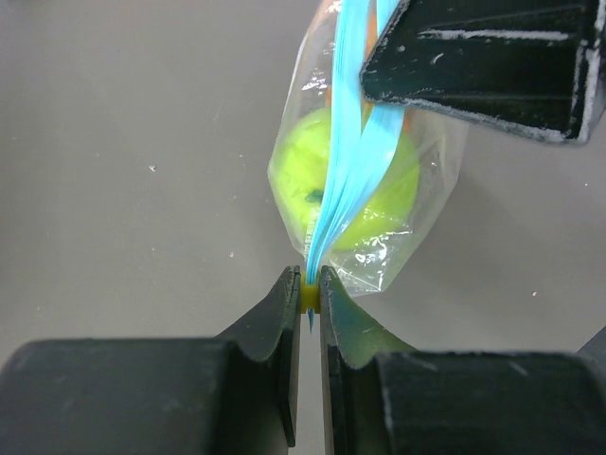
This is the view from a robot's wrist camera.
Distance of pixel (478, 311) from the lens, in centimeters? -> 23.5 centimeters
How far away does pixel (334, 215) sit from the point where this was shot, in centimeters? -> 14.3 centimeters
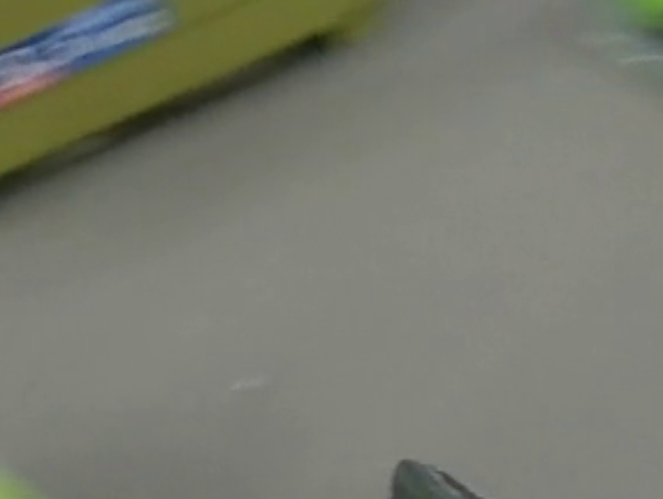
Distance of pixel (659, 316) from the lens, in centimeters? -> 38.8 centimeters
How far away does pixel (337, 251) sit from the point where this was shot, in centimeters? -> 43.4 centimeters
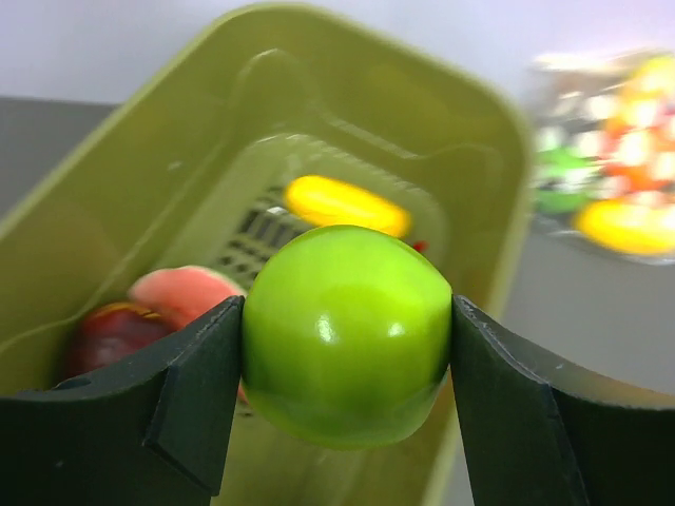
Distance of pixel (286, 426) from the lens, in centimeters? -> 12.8 centimeters
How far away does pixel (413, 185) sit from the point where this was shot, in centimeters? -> 44.0 centimeters
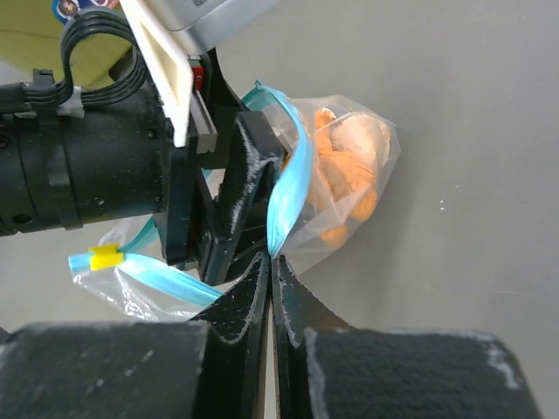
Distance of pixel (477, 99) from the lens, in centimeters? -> 24.9 centimeters
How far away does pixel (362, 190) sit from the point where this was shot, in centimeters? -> 21.4 centimeters
